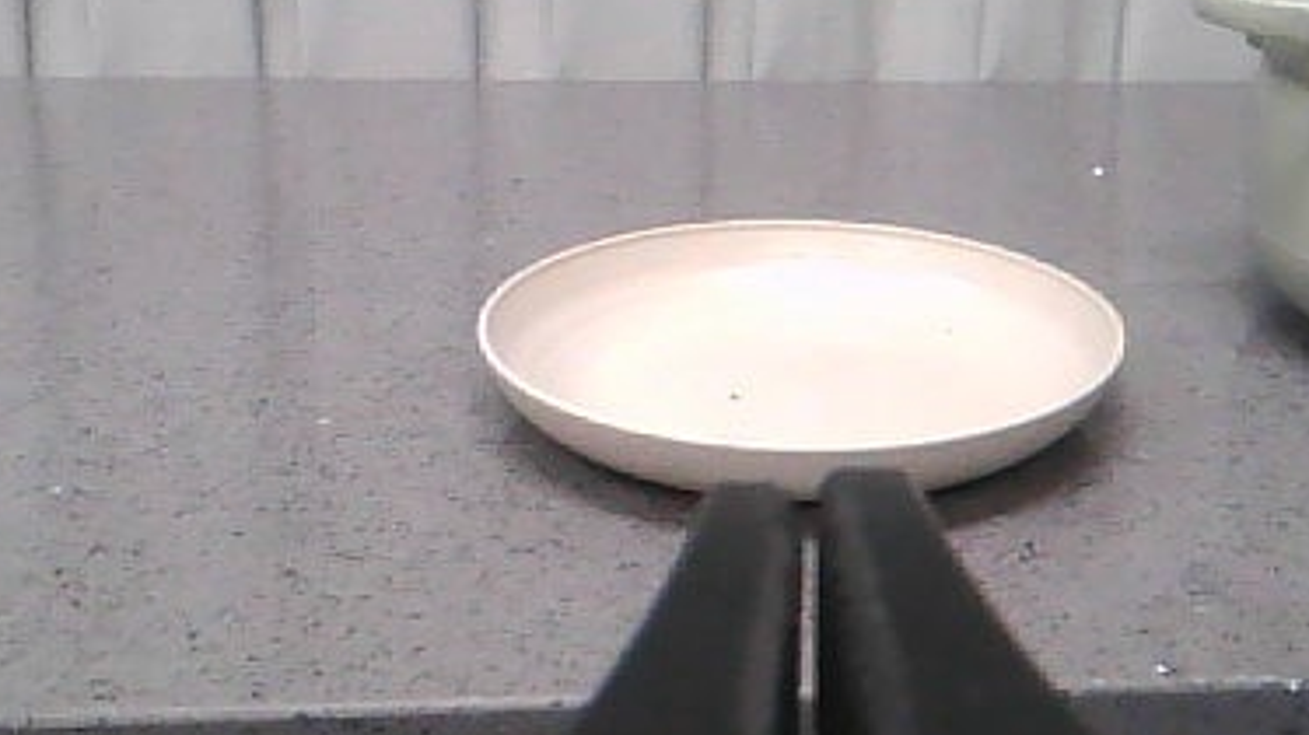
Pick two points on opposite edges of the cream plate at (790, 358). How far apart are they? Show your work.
True size ≈ 18.4 cm
Opposite edges: (484, 358), (1118, 358)
Size in the image = 1118 - 484 = 634 px
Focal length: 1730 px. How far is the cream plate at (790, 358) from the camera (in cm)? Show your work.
Depth = focal length × true size / size in the image = 1730 × 18.4 / 634 = 50.2 cm
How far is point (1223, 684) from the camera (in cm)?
38.9
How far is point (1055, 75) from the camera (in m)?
1.008
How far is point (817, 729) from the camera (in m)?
0.115
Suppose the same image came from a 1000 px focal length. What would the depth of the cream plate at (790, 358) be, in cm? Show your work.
Depth = focal length × true size / size in the image = 1000 × 18.4 / 634 = 29.0 cm
